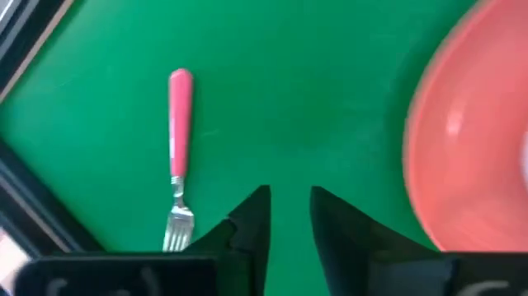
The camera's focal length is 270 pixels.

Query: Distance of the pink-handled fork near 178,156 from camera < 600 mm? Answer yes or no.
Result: yes
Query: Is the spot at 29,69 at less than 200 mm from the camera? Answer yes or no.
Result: no
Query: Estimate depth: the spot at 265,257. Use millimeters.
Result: 88 mm
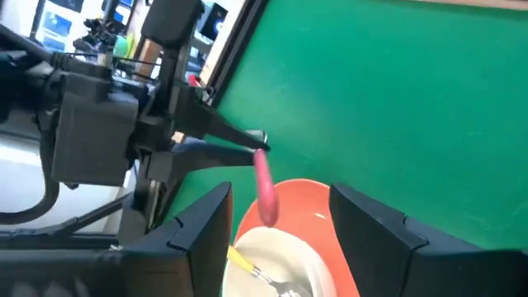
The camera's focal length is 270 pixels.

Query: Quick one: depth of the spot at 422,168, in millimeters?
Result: 256 mm
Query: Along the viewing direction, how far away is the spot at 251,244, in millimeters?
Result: 321 mm
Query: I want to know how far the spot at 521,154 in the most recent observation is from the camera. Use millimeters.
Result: 204 mm
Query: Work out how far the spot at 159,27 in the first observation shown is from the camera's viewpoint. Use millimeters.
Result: 246 mm
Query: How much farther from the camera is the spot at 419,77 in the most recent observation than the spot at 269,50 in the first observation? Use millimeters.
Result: 45 mm
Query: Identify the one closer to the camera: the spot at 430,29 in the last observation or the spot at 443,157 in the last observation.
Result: the spot at 443,157 in the last observation
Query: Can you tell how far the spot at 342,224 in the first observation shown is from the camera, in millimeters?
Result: 71 mm
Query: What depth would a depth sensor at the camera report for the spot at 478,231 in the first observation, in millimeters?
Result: 224 mm
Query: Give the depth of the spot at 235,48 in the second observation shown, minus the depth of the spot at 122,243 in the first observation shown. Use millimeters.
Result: 295 mm
